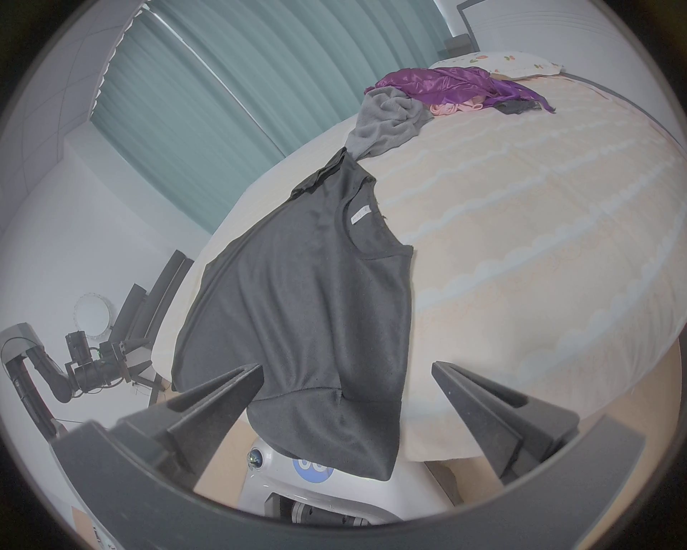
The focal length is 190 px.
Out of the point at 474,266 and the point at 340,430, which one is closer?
the point at 340,430

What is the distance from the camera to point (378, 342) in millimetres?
142

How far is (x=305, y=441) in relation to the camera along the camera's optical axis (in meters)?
0.115

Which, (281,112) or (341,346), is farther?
(281,112)

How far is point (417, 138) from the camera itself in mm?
312

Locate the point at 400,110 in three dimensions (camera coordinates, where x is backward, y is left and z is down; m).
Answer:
(-0.287, -0.116, -0.331)

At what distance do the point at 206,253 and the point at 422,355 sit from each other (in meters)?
0.991

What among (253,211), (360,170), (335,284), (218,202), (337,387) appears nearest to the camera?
(337,387)

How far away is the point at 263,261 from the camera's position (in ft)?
1.107

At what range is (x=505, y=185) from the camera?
0.152 metres

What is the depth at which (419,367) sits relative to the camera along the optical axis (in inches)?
4.73

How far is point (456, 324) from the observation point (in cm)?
12.1

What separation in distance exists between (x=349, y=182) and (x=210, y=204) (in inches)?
96.73

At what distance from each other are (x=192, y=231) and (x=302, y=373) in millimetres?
2826

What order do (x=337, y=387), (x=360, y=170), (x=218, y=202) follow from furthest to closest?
(x=218, y=202)
(x=360, y=170)
(x=337, y=387)

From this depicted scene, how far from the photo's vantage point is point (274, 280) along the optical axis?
277mm

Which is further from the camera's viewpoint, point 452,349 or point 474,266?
point 474,266

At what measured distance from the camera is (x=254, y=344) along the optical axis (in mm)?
220

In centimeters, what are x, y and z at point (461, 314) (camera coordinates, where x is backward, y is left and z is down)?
(-12.3, -8.8, 2.9)

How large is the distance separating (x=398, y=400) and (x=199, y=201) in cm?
276.7

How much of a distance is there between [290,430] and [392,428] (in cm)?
8.7

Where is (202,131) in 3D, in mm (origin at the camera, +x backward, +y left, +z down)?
(-1220, 1355, -1381)

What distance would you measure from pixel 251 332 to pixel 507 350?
0.280 m
